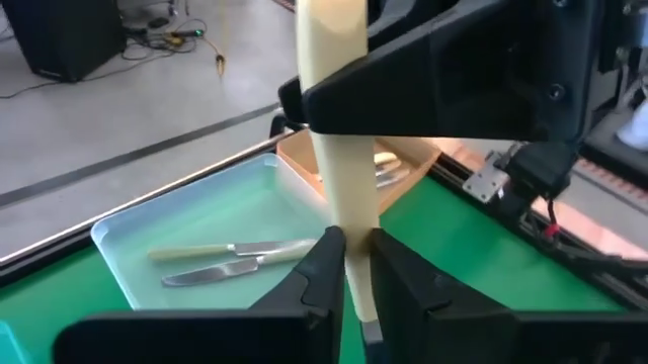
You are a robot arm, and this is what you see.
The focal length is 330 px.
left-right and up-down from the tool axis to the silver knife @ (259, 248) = Left by 103 millimetres, then down by 179 millimetres.
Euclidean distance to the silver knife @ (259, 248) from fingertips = 361 millimetres.
